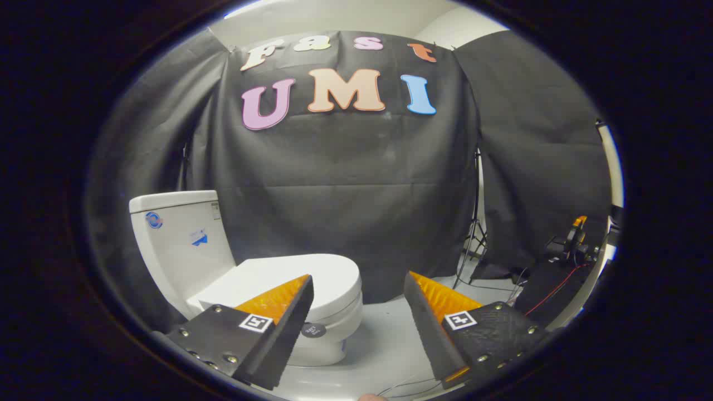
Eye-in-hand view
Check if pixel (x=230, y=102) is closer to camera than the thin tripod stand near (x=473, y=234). Yes
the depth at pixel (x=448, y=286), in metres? Around 0.984 metres
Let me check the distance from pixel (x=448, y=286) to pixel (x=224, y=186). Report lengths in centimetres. Around 145.8 centimetres
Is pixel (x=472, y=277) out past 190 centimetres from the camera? No
